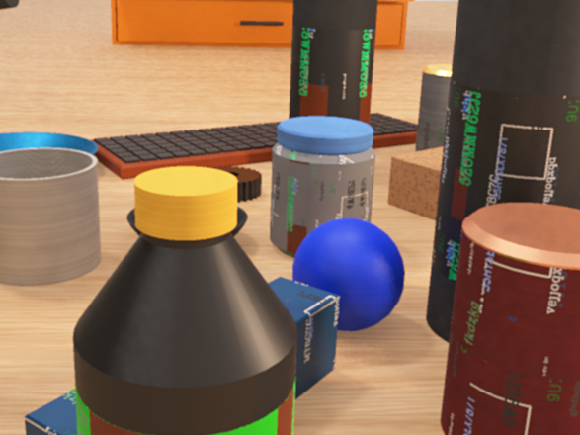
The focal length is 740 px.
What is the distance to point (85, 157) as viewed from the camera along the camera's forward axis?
0.548 metres

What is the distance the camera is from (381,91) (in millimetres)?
1336

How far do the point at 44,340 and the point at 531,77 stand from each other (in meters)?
0.311

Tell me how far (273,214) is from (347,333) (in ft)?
0.475

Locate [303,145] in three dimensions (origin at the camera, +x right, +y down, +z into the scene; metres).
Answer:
(0.010, -0.052, 0.537)

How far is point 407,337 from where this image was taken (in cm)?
45.9

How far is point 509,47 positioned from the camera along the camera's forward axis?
1.267 feet

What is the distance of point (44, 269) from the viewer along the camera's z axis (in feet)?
1.647

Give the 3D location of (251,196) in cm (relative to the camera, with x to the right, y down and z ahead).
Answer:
(-3.7, -2.0, 70.2)

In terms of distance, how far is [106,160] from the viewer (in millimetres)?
784

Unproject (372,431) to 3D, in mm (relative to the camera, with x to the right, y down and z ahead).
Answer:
(40, 104, 366)

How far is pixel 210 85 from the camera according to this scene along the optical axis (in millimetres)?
1338

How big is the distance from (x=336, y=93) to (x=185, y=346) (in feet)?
1.902

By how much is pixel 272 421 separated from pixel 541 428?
15.5cm

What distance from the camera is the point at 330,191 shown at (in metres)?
0.541

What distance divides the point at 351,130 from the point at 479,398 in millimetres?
268

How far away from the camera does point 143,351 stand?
20.0 centimetres
